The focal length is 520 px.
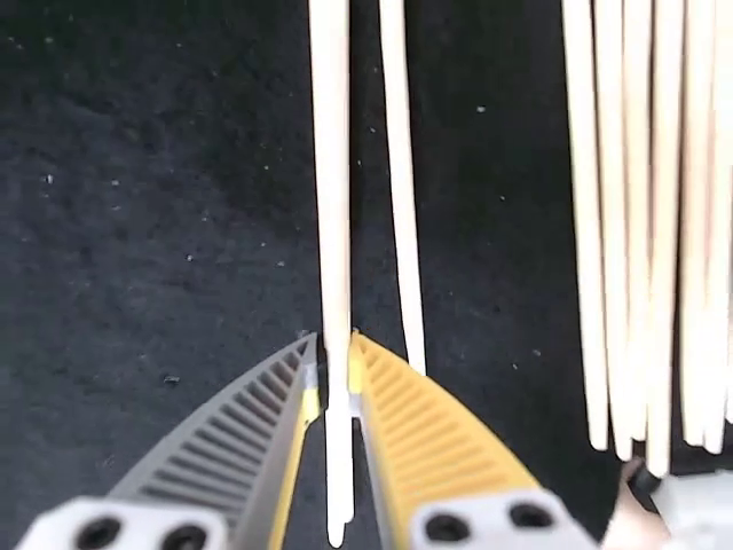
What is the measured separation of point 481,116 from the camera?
0.141 meters

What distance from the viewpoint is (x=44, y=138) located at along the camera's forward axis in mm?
158

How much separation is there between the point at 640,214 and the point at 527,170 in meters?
0.033

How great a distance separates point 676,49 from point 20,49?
7.01 inches

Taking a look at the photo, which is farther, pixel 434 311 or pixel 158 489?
pixel 434 311

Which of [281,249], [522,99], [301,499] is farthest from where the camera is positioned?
[301,499]

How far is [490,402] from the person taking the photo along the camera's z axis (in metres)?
0.170

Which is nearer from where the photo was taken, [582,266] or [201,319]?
[582,266]

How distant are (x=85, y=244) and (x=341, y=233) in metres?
0.084

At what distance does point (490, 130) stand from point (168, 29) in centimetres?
9.2

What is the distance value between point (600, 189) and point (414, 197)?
5.1cm

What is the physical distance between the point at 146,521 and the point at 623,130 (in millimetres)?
139

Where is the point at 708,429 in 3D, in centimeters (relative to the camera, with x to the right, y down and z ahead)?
(10.9, 4.9, 16.0)

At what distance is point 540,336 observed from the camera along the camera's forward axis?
0.525 feet

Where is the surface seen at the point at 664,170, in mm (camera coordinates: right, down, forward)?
(83, -26, 139)

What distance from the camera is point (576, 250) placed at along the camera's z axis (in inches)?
5.91

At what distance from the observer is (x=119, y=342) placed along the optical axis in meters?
0.179

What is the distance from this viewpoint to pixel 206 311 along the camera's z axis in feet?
0.560

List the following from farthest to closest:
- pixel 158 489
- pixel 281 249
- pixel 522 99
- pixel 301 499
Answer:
pixel 301 499 → pixel 281 249 → pixel 522 99 → pixel 158 489

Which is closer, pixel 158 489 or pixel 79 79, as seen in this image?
pixel 158 489

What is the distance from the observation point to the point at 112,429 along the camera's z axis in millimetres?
193

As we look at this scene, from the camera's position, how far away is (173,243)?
0.164 metres

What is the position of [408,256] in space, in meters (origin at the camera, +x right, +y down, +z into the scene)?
(0.016, -0.004, 0.155)
